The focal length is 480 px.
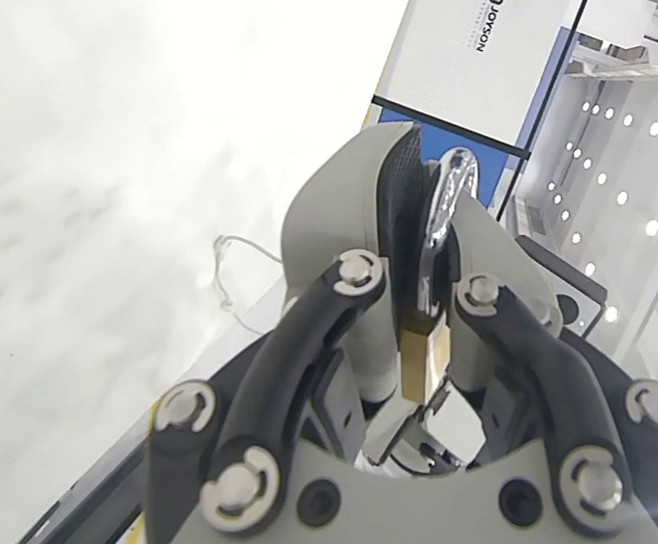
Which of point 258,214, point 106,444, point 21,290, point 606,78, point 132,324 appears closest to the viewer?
point 21,290

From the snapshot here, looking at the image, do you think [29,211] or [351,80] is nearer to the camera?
[29,211]

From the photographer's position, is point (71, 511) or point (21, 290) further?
point (71, 511)

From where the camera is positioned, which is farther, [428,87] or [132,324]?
[428,87]

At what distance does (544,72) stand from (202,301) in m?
2.87

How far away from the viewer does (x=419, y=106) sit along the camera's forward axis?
303.1 cm

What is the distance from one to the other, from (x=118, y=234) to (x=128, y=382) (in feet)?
0.51

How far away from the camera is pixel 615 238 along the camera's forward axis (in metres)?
8.91

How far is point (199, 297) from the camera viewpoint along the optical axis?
44.1cm

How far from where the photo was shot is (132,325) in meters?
0.36

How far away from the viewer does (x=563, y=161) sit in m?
8.92

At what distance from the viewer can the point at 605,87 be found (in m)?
8.13

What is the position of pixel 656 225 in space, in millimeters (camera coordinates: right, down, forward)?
(6338, -765, 8347)

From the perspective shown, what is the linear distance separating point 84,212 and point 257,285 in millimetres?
351

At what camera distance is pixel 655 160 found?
26.420ft

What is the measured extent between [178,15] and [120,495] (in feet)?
7.59

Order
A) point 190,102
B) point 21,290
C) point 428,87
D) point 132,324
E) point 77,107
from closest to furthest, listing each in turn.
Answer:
point 77,107, point 21,290, point 190,102, point 132,324, point 428,87

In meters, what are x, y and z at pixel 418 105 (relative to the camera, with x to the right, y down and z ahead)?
(0.575, -1.086, 3.028)

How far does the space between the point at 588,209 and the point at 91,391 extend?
33.657 ft

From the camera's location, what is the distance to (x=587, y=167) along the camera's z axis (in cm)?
873.5

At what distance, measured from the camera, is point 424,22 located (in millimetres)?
2782

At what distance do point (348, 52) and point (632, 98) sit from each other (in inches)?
390.62

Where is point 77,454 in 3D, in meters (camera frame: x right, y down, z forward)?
(-0.166, 0.119, 0.381)
